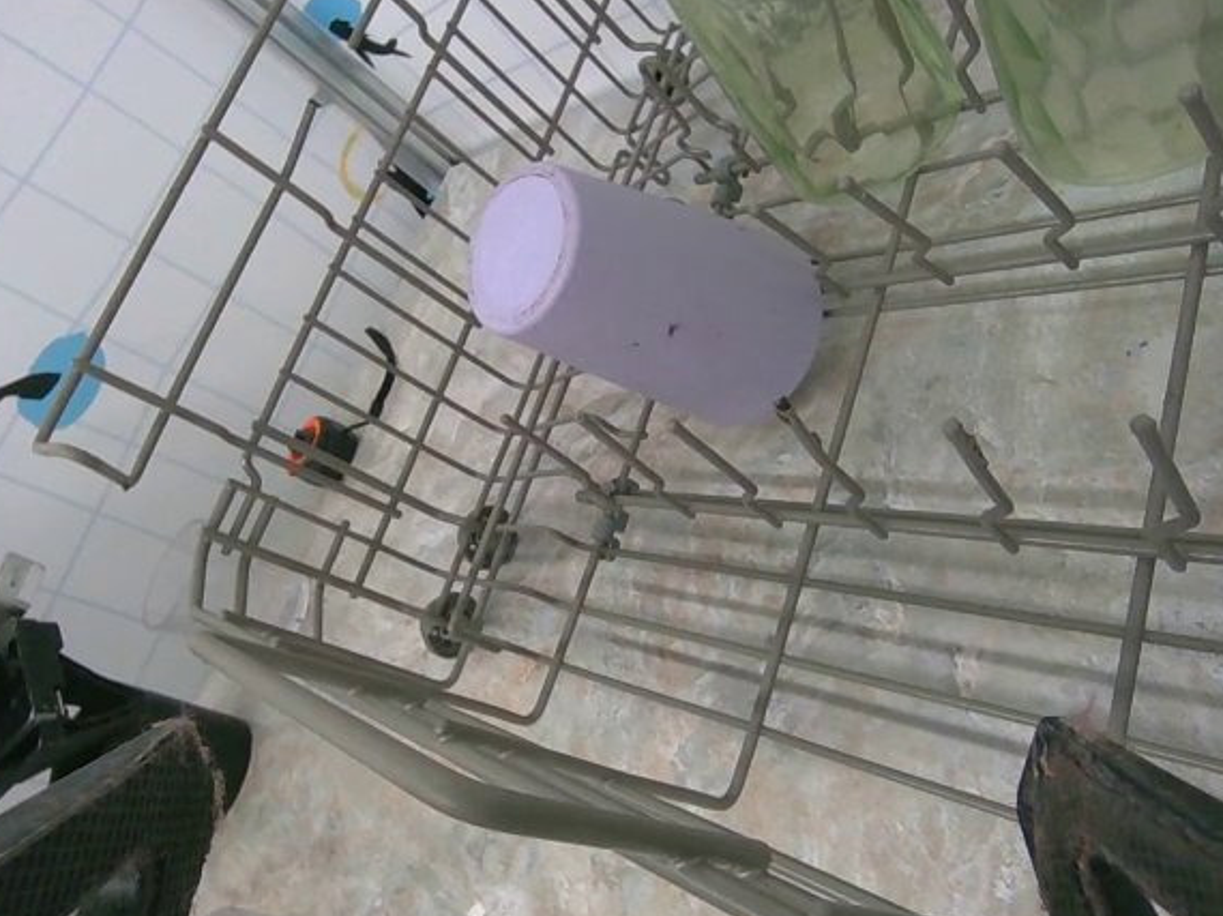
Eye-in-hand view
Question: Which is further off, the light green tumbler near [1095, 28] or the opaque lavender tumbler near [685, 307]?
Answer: Looks like the opaque lavender tumbler.

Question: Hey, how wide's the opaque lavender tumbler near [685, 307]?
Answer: Best guess: 6.8 cm.

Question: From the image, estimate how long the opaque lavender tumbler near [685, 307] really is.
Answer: Probably 14.4 cm.

